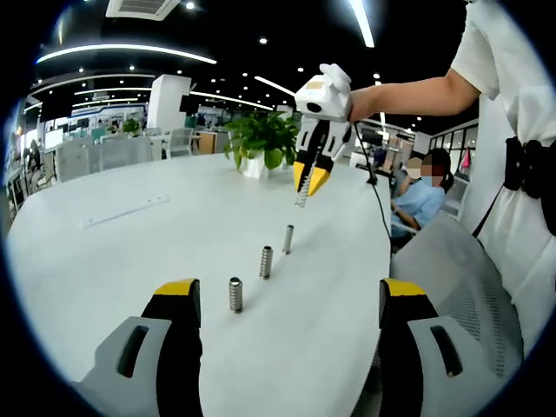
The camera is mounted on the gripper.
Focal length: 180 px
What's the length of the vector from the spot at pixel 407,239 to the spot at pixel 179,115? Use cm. roughly 610 cm
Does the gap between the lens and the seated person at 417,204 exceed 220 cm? no
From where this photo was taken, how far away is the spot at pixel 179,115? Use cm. Close to 450 cm.
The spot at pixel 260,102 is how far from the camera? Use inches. Its depth is about 227 in.
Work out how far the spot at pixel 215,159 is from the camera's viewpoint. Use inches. 42 in from the camera.
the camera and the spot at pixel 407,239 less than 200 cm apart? yes
